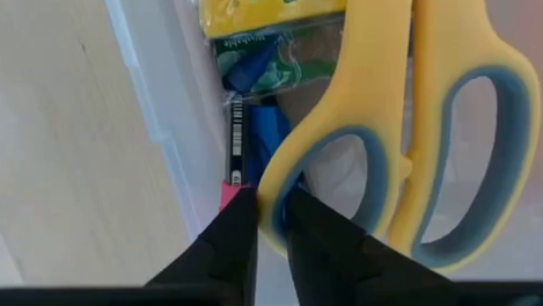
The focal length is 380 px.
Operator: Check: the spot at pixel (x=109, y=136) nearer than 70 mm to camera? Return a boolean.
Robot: false
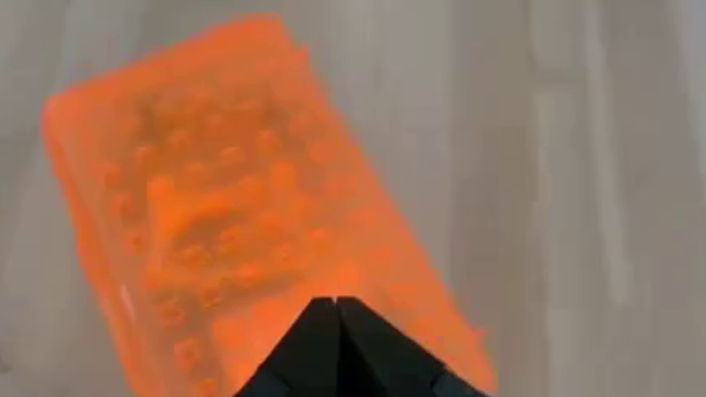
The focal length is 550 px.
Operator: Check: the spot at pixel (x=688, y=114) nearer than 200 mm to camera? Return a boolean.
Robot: false
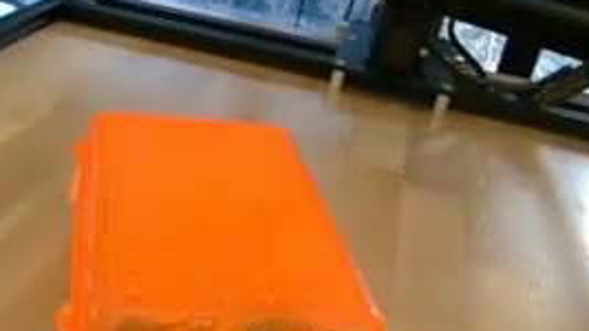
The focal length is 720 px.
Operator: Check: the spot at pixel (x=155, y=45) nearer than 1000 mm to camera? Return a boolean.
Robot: true
